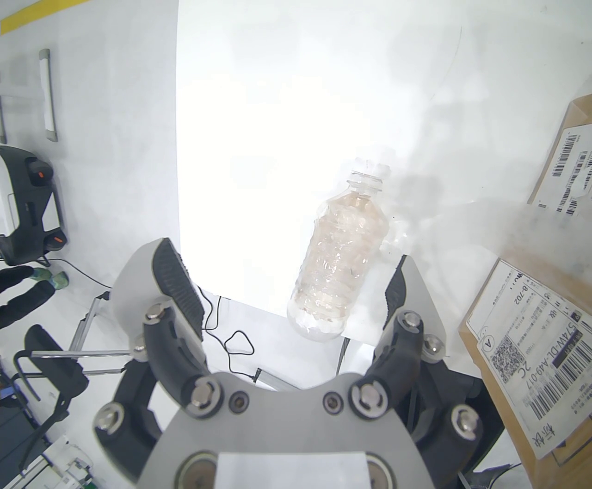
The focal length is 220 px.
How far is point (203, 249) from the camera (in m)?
0.314
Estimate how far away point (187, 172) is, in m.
0.282
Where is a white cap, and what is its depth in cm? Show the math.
Location: (366, 167)
Opposite edges: (354, 163), (389, 174)
Span in the image = √((389 - 354)² + (174 - 163)²) = 37 px
True span ≈ 3.6 cm
Depth = focal length · true span / span in the image = 220 · 3.6 / 37 = 21.4 cm
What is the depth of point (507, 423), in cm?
13.6
